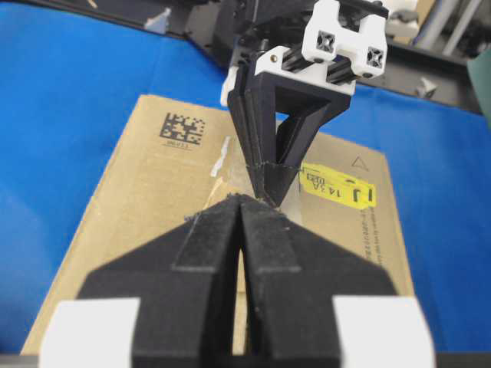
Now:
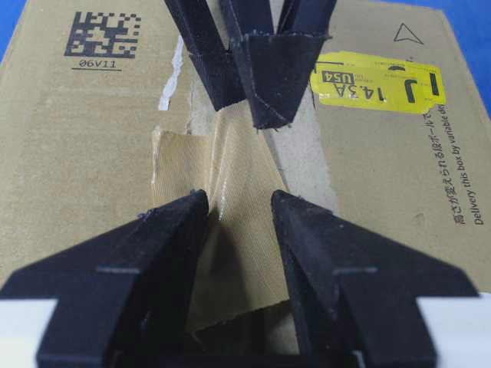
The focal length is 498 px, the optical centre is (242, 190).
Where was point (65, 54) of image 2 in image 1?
[160, 135]
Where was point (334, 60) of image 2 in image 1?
[314, 169]
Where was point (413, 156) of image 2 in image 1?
[351, 230]
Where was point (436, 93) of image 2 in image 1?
[371, 200]
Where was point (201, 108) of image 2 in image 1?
[234, 179]
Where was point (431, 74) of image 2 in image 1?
[370, 189]
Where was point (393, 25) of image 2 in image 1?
[352, 157]
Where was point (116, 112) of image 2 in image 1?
[187, 173]
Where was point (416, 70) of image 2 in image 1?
[361, 185]
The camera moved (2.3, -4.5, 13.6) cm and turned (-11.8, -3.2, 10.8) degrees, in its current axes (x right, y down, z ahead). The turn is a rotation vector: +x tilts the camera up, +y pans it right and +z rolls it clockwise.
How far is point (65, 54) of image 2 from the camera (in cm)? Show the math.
Match in image 1: (160, 135)
Lens distortion: small
Without the rotation = (160, 135) rotated by (11.8, 3.2, -10.8) degrees = (166, 43)
Disparity in x = 166 - 65 = 101 px
Pixels from centre = 166 - 242 = -76 px
Depth = (focal length * move right - pixels from centre * move ahead) / disparity = (498 * 2.3 - (-76) * 13.6) / 101 = (1145.4 - (-1033.6)) / 101 = 2179 / 101 = 21.6 cm
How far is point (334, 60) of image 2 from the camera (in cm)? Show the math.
Match in image 1: (314, 169)
Lens distortion: small
Without the rotation = (314, 169) rotated by (11.8, 3.2, -10.8) degrees = (330, 47)
Disparity in y = 47 - 60 = -13 px
Pixels from centre = 47 - 190 = -143 px
Depth = (focal length * move down - pixels from centre * move ahead) / disparity = (498 * (-4.5) - (-143) * 13.6) / (-13) = (-2241 - (-1944.8)) / (-13) = -296.2 / (-13) = 22.8 cm
